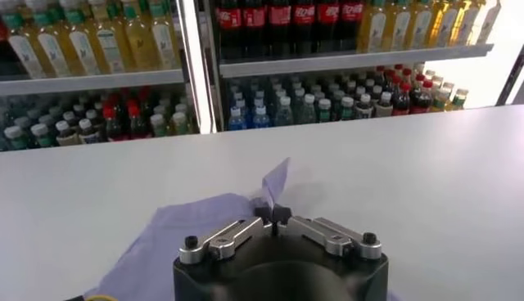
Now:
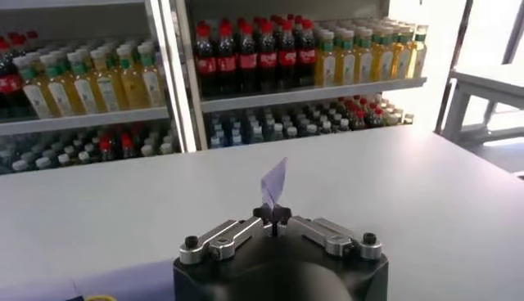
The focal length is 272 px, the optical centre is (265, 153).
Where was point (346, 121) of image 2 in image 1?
[388, 95]
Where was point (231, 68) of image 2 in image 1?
[259, 23]
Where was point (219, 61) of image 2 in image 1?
[244, 14]
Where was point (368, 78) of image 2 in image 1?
[421, 44]
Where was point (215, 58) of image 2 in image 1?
[241, 10]
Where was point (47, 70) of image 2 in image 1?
[35, 18]
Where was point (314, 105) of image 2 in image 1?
[348, 75]
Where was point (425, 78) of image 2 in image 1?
[491, 46]
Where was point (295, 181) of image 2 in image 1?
[394, 193]
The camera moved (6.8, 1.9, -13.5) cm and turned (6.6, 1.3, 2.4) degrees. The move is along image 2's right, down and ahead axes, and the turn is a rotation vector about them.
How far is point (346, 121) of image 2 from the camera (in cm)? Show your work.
Match in image 1: (388, 95)
Lens distortion: small
Corrected for the turn = (388, 95) rotated by (-6.6, -1.3, -2.4) degrees = (377, 123)
Disparity in x = 377 − 346 = 31 px
Pixels from centre = 377 − 265 = 112 px
Depth = (focal length × move right − pixels from centre × move ahead) / disparity = (272 × 6.8 − 112 × (-13.5)) / 31 = (1849.6 − (-1512)) / 31 = 3361.6 / 31 = 108.4 cm
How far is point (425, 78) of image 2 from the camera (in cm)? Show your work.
Match in image 1: (491, 46)
Lens distortion: small
Corrected for the turn = (491, 46) rotated by (-6.6, -1.3, -2.4) degrees = (469, 74)
Disparity in x = 469 − 425 = 44 px
Pixels from centre = 469 − 265 = 204 px
Depth = (focal length × move right − pixels from centre × move ahead) / disparity = (272 × 6.8 − 204 × (-13.5)) / 44 = (1849.6 − (-2754)) / 44 = 4603.6 / 44 = 104.6 cm
